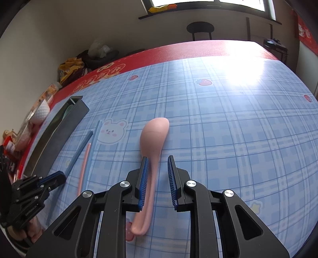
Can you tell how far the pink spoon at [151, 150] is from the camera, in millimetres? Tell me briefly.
The estimated depth of the pink spoon at [151, 150] from the camera is 131 millimetres.
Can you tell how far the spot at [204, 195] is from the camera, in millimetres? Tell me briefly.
The estimated depth of the spot at [204, 195] from the camera is 64 millimetres.
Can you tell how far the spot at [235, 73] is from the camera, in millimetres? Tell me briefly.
The estimated depth of the spot at [235, 73] from the camera is 194 millimetres.
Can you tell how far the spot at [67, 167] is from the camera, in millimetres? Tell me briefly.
The estimated depth of the spot at [67, 167] from the camera is 178 millimetres.
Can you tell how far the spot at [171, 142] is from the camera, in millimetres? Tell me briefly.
The estimated depth of the spot at [171, 142] from the camera is 150 millimetres.
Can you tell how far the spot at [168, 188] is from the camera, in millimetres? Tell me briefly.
The estimated depth of the spot at [168, 188] from the camera is 117 millimetres.
